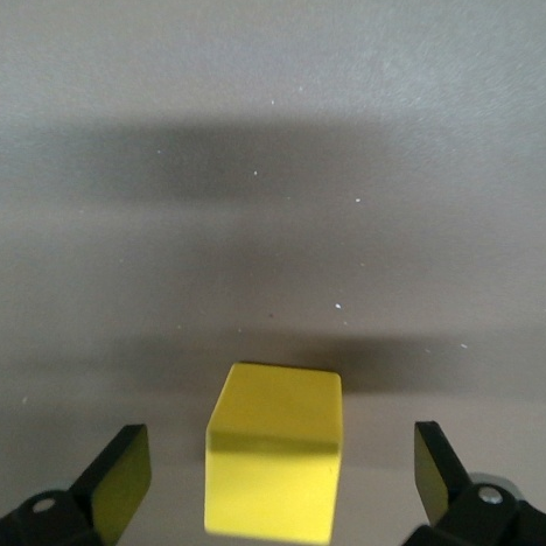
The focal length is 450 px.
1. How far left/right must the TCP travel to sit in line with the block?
2 millimeters left.
